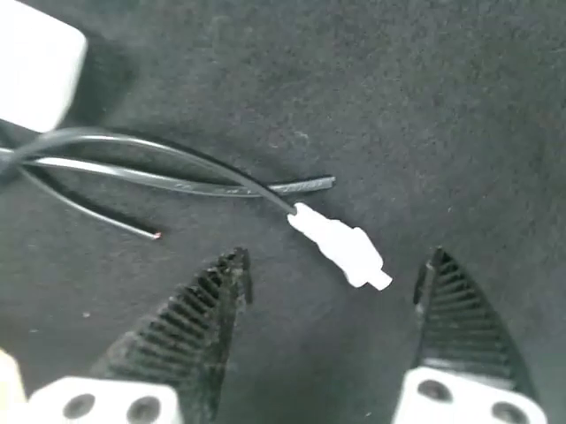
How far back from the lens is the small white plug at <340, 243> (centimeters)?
~16.1 cm
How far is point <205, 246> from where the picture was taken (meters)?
~0.164 m
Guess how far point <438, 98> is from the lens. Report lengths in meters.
~0.151 m
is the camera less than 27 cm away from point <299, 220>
yes
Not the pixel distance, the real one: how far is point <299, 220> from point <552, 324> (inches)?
~6.0 in
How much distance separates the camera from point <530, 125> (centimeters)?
~16.0 cm
